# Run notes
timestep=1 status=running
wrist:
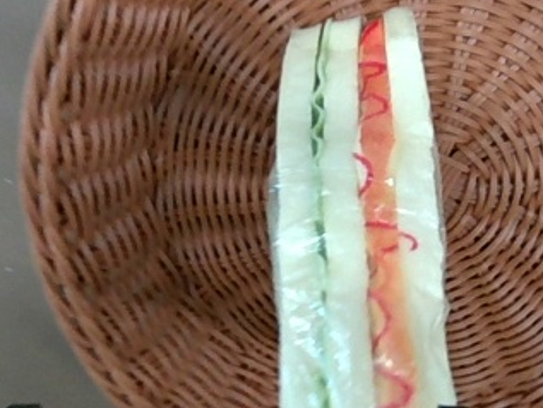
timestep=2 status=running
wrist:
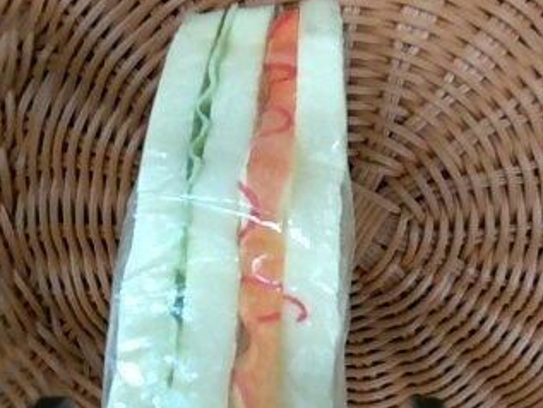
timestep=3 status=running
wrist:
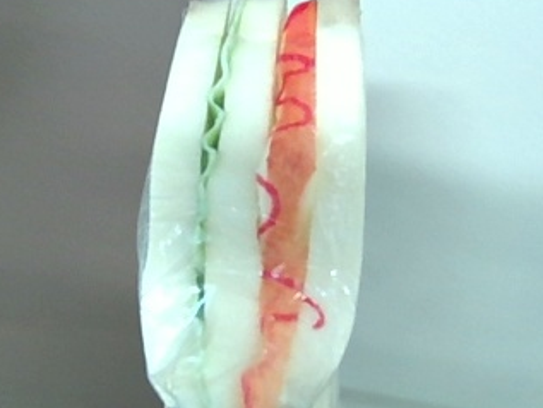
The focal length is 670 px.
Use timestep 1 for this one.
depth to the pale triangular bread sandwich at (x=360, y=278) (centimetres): 19.2
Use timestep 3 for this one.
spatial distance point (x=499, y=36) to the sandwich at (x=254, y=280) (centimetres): 22.1
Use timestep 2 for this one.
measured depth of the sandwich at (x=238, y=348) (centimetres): 14.0
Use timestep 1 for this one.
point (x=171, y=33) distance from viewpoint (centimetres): 25.7
